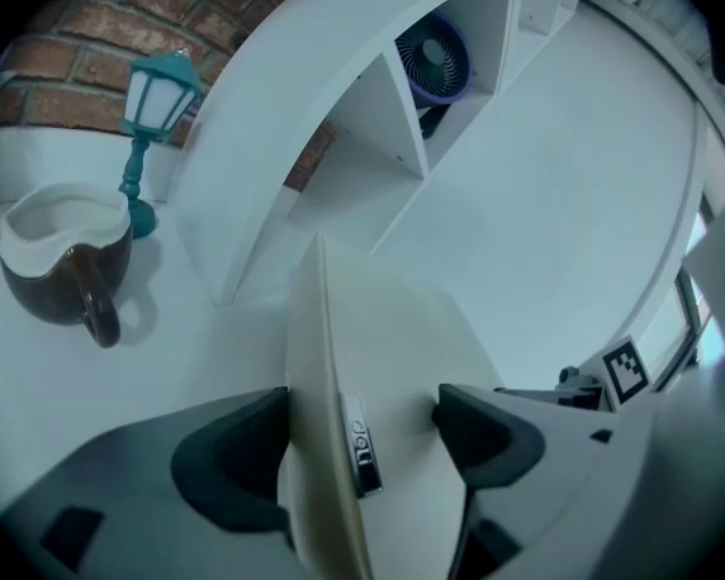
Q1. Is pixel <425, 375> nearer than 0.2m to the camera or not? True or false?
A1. true

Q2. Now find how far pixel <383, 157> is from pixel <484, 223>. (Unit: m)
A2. 0.313

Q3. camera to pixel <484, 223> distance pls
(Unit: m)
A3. 0.437

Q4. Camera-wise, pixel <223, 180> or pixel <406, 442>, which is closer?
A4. pixel <406, 442>

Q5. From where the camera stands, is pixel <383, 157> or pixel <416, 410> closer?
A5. pixel <416, 410>

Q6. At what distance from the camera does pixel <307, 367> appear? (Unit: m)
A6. 0.080

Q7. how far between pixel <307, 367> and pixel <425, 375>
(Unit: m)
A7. 0.061

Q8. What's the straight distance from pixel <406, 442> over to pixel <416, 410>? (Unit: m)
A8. 0.016

